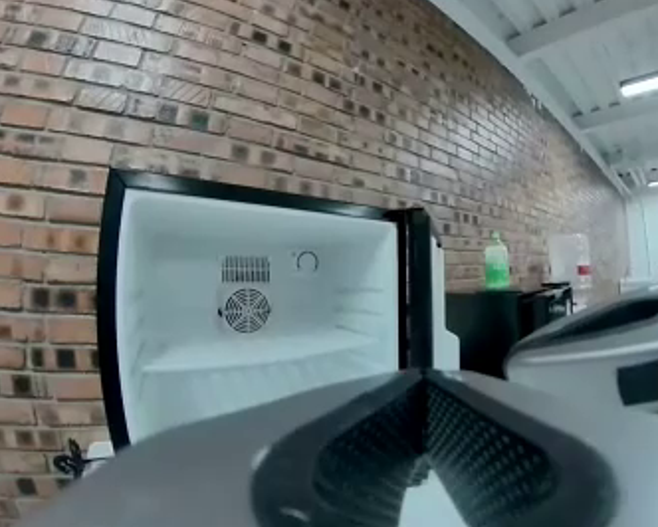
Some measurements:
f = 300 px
> If I'm looking through this camera, how far away is the surface at (589, 238)?
roughly 226 centimetres
> What's the distance to the surface at (488, 193) from the camera position?
roughly 128 centimetres
> Work out how far the fridge at (250, 321) is from the camera's viewpoint.
roughly 56 centimetres
> depth from camera for the surface at (468, 100)
roughly 122 centimetres
